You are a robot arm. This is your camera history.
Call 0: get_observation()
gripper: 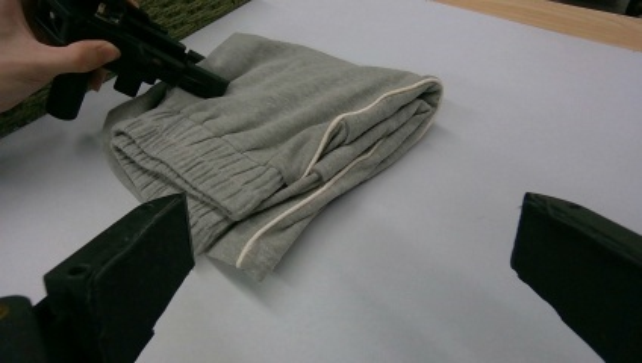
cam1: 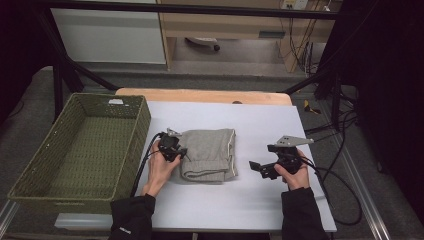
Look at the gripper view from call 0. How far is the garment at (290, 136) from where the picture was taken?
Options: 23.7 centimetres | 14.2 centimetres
23.7 centimetres
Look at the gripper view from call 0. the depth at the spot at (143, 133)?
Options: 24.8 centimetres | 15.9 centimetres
24.8 centimetres
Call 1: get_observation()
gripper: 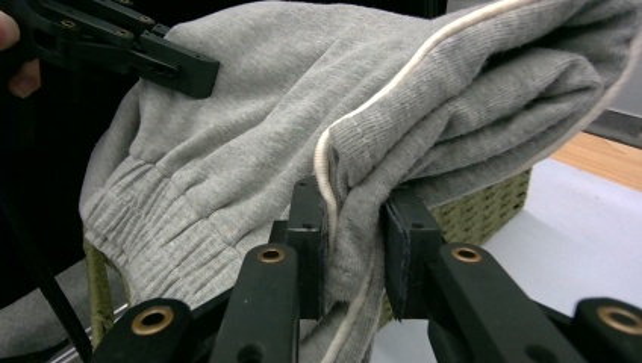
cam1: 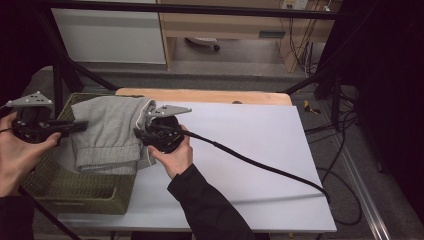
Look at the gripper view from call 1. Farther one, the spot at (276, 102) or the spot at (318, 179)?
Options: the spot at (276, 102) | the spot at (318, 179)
the spot at (276, 102)
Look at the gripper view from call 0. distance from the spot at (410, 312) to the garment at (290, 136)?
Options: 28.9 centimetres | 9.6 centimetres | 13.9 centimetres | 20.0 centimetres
13.9 centimetres
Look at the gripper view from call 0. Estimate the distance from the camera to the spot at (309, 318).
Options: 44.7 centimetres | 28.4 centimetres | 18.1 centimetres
18.1 centimetres
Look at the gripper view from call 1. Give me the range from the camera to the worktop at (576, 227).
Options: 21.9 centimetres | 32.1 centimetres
32.1 centimetres
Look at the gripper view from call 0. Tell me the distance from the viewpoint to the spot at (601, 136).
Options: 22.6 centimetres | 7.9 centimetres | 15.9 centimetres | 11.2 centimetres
22.6 centimetres
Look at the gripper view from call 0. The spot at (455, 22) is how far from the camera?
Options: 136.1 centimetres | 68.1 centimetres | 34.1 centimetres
34.1 centimetres
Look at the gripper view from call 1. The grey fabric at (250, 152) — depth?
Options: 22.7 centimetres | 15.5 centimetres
15.5 centimetres
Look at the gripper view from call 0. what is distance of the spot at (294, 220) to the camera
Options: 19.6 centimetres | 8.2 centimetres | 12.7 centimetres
19.6 centimetres
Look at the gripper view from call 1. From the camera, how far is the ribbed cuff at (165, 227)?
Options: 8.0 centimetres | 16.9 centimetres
16.9 centimetres
